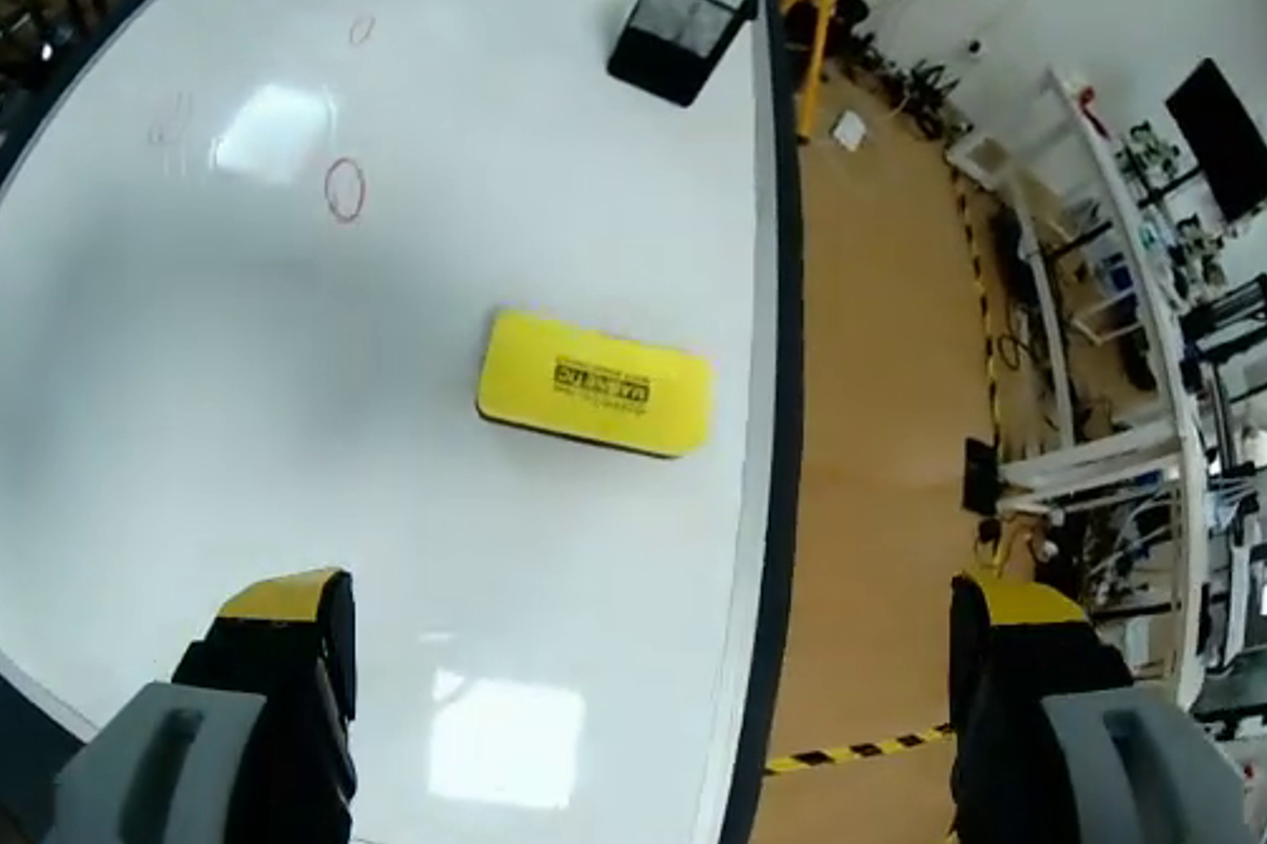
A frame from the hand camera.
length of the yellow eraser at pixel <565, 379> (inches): 4.3
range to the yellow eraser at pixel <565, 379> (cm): 23.8
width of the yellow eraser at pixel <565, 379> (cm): 5.0
